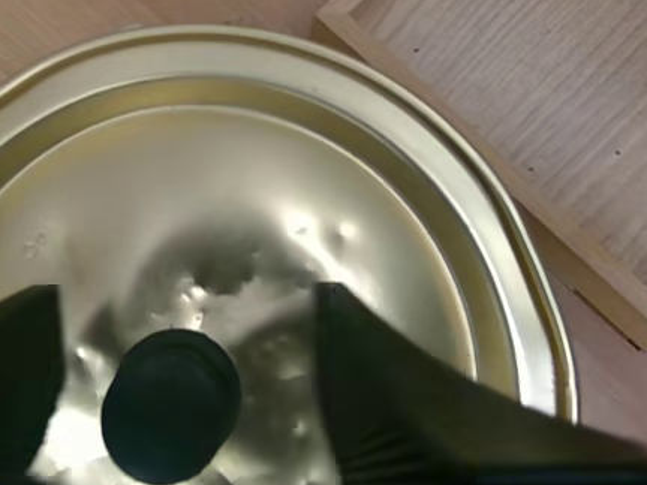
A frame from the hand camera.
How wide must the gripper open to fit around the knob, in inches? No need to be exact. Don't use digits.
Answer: One inch
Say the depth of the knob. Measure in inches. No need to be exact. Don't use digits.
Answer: Four inches
